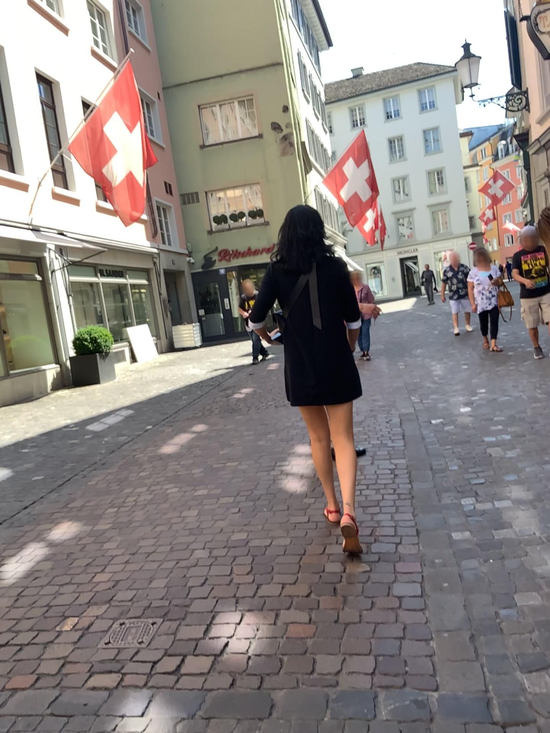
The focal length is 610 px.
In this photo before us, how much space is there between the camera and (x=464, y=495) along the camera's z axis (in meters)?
3.58

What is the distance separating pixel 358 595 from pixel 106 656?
1.03 metres

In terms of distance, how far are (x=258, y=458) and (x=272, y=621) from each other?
2.57 meters

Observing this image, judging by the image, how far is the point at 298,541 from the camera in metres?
3.20

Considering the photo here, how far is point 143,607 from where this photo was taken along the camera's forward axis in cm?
269

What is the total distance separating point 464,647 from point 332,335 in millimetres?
1496

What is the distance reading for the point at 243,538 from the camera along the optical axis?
3.32 m

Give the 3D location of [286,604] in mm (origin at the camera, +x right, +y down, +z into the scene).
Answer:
(43, 1002, 2561)

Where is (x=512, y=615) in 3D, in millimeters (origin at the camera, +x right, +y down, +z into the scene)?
(887, 942, 2299)

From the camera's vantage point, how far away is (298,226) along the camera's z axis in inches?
118

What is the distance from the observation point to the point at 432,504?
139 inches

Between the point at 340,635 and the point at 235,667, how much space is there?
41cm

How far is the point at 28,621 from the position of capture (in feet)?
8.85

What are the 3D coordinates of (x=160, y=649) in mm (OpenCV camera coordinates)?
(-440, 1088, 2336)

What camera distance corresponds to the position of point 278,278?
3.12 meters

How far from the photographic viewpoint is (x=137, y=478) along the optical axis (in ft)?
15.8
